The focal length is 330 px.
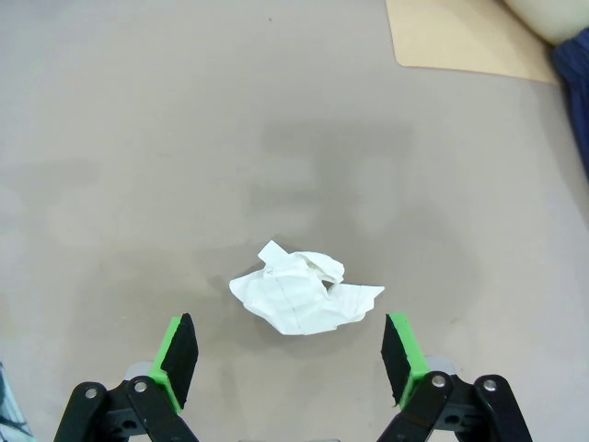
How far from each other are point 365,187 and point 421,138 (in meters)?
0.042

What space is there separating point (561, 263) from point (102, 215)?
0.977ft

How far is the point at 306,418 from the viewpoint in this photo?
0.620ft

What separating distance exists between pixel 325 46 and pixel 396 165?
0.077 metres

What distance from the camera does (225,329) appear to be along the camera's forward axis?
0.185 m

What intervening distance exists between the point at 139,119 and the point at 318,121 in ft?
0.343

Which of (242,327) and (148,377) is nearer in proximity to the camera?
(148,377)

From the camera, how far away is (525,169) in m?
0.167

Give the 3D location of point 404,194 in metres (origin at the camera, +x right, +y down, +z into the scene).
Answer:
(0.059, -0.019, 0.173)

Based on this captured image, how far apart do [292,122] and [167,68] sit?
8.3cm

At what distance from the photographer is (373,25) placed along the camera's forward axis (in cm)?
16.4

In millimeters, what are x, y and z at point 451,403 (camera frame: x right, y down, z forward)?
(47, 52, 82)

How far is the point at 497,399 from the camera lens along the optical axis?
0.077m

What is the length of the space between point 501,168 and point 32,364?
1.214 ft

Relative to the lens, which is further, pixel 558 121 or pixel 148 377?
pixel 558 121

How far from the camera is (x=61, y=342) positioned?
19.4cm

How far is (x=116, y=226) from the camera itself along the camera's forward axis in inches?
7.19

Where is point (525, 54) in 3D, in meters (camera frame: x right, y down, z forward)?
(0.151, -0.114, 0.159)

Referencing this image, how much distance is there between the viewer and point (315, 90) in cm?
17.0

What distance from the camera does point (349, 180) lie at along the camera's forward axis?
0.174 m

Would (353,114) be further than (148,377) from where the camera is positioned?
Yes
